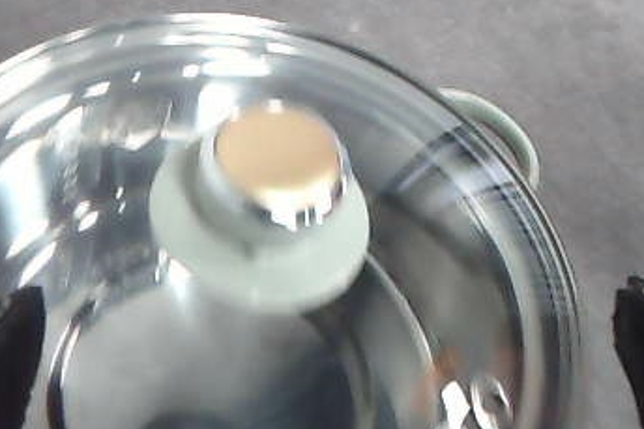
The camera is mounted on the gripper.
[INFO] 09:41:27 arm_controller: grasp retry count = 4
1. Figure out the distance from the fingertips to the knob @ column 266, row 195. Tell me briefly.
Something like 0.120 m.
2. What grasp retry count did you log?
The logged grasp retry count is 4.
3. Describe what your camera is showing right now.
The view looks down on a shiny, transparent lid with a pale green, tan-topped knob, resting over a pot on a grey surface, with dark gripper tips at either side.
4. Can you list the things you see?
I see a clear glass lid with a pale green and tan knob, a pot with a pale green handle beneath it, a grey surface, and dark gripper tips at the edges.
